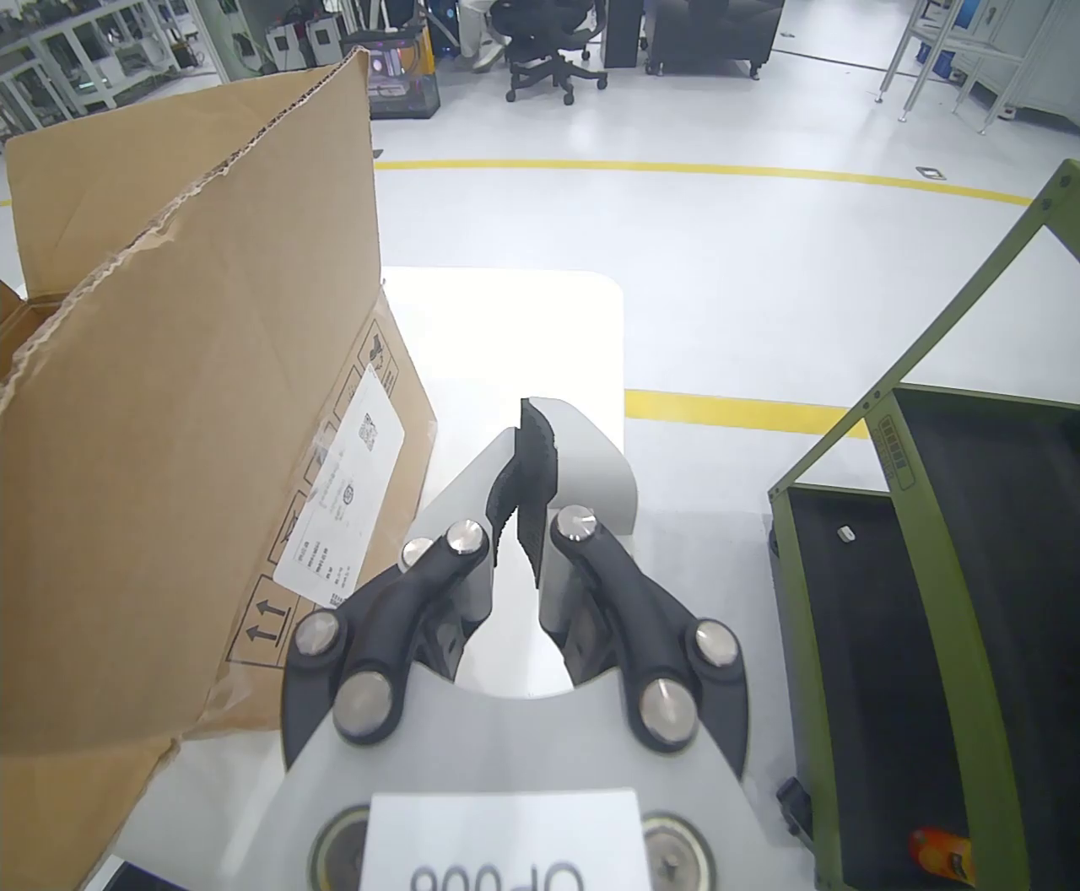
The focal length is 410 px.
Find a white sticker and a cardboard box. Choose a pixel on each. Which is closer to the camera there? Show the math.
White sticker: pixel (321, 561), depth ~ 21.1 cm
Cardboard box: pixel (204, 320), depth ~ 9.9 cm
Depths: 9.9 < 21.1
Answer: cardboard box
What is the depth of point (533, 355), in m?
0.424
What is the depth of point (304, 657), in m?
0.067
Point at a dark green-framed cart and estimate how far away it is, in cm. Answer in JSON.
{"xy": [931, 623], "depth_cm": 42.8}
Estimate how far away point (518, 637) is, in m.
0.282
